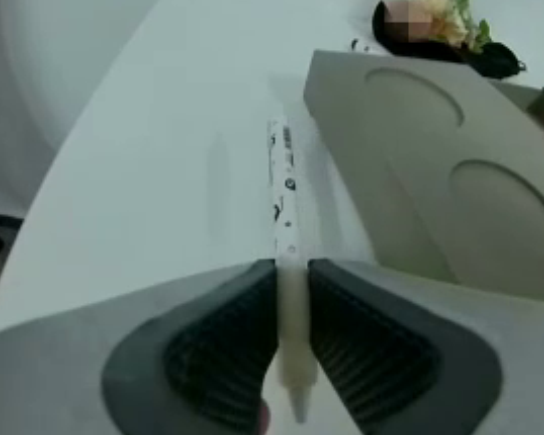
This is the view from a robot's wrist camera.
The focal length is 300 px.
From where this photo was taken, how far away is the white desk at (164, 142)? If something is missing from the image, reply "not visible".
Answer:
211 millimetres
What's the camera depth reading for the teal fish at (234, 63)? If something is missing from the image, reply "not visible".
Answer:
not visible
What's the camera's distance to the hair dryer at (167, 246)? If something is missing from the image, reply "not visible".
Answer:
not visible
